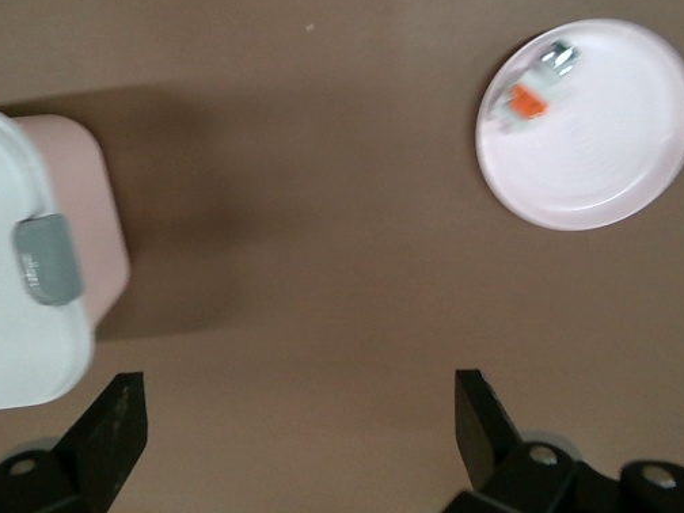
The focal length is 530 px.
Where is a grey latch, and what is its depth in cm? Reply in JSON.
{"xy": [45, 259], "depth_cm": 36.9}
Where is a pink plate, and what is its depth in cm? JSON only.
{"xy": [604, 147], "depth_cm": 47.8}
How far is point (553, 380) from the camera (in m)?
0.541
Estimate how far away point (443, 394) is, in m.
0.553
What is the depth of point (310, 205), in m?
0.511
